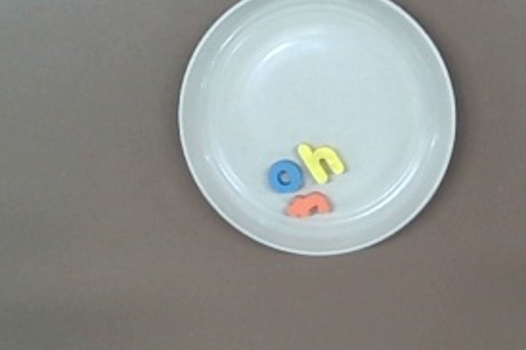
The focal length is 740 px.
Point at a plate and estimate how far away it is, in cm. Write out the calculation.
Pixel: (318, 65)
Opposite edges: (178, 117), (454, 117)
Span in the image = 454 − 178 = 276 px
Real span ≈ 19.8 cm
Depth = focal length × real span / span in the image = 740 × 19.8 / 276 = 53.1 cm
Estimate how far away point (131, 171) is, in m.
0.57
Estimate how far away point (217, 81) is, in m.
0.54
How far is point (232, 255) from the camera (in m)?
0.58
